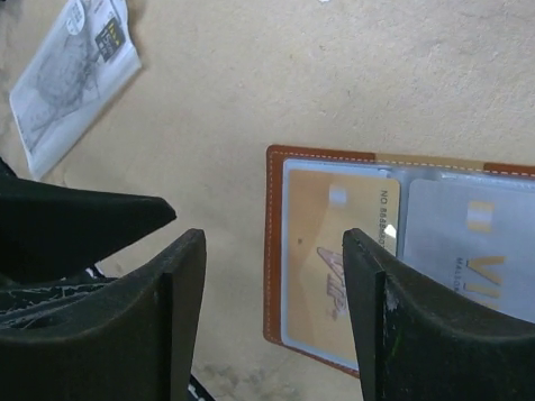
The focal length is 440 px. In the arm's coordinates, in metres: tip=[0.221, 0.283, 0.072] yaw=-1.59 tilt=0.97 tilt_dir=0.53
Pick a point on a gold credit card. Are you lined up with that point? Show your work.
Gold credit card: pixel (331, 200)
Where the gripper would land if it went straight down: (357, 212)
Error right in the picture ≈ -0.013 m
Error up in the picture ≈ 0.005 m
Picture right, in the arm's axes = (cos(yaw), sin(yaw)) = (cos(-1.59), sin(-1.59)) = (-0.019, -1.000)
Picture up, in the arm's axes = (-sin(yaw), cos(yaw)) = (1.000, -0.019)
Move = error right × picture right + error up × picture up = -0.013 × (-0.019, -1.000) + 0.005 × (1.000, -0.019) = (0.005, 0.013) m
Goal = tip + move = (0.221, 0.283) + (0.005, 0.013) = (0.226, 0.296) m
Length of the move = √(0.005² + 0.013²) = 0.014 m
Lined up (within 0.02 m)? 0.014 < 0.02, so yes
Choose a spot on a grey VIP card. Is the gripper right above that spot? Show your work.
Grey VIP card: pixel (492, 245)
Where the gripper would land if it went straight down: (357, 212)
Error right in the picture ≈ 0.057 m
Error up in the picture ≈ -0.006 m
Picture right, in the arm's axes = (cos(yaw), sin(yaw)) = (cos(-1.59), sin(-1.59)) = (-0.019, -1.000)
Picture up, in the arm's axes = (-sin(yaw), cos(yaw)) = (1.000, -0.019)
Move = error right × picture right + error up × picture up = 0.057 × (-0.019, -1.000) + (-0.006) × (1.000, -0.019) = (-0.007, -0.057) m
Goal = tip + move = (0.221, 0.283) + (-0.007, -0.057) = (0.214, 0.226) m
Length of the move = √((-0.007)² + (-0.057)²) = 0.057 m
Lined up (within 0.02 m)? 0.057 ≥ 0.02, so no
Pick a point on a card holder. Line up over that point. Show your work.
Card holder: pixel (492, 218)
Where the gripper would land if it went straight down: (357, 212)
Error right in the picture ≈ 0.057 m
Error up in the picture ≈ 0.004 m
Picture right, in the arm's axes = (cos(yaw), sin(yaw)) = (cos(-1.59), sin(-1.59)) = (-0.019, -1.000)
Picture up, in the arm's axes = (-sin(yaw), cos(yaw)) = (1.000, -0.019)
Move = error right × picture right + error up × picture up = 0.057 × (-0.019, -1.000) + 0.004 × (1.000, -0.019) = (0.003, -0.057) m
Goal = tip + move = (0.221, 0.283) + (0.003, -0.057) = (0.224, 0.226) m
Length of the move = √(0.003² + (-0.057)²) = 0.057 m
Lined up before the move (within 0.02 m)? 0.057 ≥ 0.02, so no
